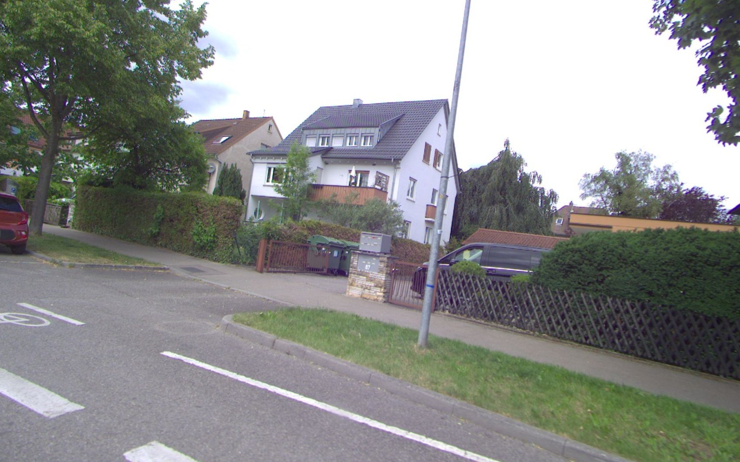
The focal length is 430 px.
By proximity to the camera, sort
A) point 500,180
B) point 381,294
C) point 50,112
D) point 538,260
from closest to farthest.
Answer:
1. point 538,260
2. point 381,294
3. point 50,112
4. point 500,180

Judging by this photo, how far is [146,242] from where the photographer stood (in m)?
16.7

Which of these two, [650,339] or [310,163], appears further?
[310,163]

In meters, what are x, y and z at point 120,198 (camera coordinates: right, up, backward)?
(-10.32, 1.28, -17.99)

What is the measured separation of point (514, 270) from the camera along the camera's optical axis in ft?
36.0

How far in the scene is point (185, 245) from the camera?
49.5 feet

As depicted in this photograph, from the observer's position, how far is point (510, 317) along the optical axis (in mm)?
9130

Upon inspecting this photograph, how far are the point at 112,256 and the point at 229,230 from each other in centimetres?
334

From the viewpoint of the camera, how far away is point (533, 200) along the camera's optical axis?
3827 centimetres

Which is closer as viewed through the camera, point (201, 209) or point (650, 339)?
point (650, 339)

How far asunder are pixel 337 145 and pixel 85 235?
1689 centimetres

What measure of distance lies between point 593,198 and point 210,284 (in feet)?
106

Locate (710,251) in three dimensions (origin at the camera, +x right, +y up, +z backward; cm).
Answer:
(547, -31, -683)

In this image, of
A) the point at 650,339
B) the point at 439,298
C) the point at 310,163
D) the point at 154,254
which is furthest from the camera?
the point at 310,163

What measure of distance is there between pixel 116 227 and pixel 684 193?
36.6 m

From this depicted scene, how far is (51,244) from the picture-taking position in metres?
13.4

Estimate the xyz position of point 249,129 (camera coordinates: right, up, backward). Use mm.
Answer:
(-10874, 8824, -39335)

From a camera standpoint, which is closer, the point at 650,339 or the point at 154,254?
the point at 650,339

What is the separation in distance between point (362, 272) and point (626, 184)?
2967 cm

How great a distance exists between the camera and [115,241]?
17.4 meters

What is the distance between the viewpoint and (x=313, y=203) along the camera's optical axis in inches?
1079

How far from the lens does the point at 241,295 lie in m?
9.62

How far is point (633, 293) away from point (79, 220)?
72.5 ft
